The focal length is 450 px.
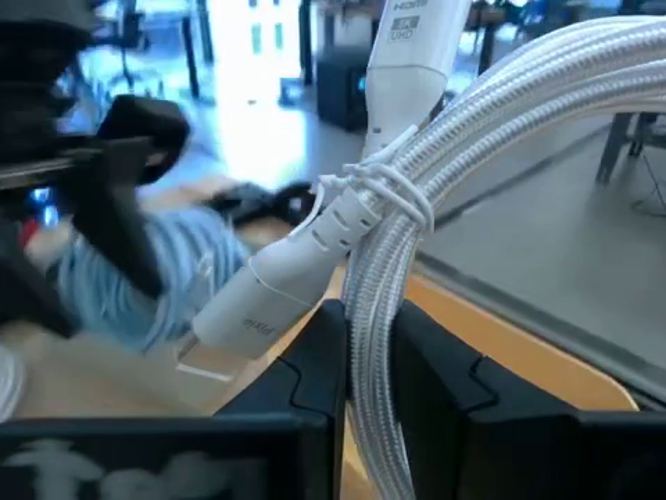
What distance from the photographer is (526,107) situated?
0.08m

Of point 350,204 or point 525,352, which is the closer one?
point 350,204

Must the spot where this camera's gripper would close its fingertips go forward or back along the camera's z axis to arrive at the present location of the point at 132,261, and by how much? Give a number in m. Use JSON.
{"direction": "forward", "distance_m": 0.098}

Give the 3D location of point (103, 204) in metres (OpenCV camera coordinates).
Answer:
(-0.107, -0.021, 0.210)

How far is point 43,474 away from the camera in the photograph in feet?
0.11

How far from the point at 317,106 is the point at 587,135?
212.6 centimetres

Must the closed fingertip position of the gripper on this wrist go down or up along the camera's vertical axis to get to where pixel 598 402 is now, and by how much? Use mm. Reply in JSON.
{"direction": "down", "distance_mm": 73}

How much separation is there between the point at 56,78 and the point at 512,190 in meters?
2.67

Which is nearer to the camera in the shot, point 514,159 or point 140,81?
point 514,159

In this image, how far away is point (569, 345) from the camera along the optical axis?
159.8 centimetres

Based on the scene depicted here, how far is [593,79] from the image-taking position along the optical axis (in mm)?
81

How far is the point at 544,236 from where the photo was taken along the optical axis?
218.8 centimetres

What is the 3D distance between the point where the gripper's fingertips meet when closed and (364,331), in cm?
1.9

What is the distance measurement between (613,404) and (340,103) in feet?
10.76

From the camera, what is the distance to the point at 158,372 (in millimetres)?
369

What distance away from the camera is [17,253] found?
168mm

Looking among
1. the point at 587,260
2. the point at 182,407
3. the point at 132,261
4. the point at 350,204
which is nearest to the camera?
the point at 350,204

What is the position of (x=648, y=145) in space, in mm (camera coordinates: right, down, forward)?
(1969, -653, 2780)

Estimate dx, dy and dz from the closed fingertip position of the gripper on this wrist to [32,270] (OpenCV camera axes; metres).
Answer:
(-0.124, -0.010, 0.059)

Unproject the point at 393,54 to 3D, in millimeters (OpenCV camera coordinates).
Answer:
(13, -41, 93)

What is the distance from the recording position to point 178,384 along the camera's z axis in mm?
362

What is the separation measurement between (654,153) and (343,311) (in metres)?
3.45

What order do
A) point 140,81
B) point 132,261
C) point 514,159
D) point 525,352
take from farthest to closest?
point 140,81
point 514,159
point 525,352
point 132,261

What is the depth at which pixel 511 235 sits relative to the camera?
2207 millimetres

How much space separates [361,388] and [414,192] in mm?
40

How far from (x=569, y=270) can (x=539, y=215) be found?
478mm

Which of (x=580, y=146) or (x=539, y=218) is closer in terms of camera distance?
(x=539, y=218)
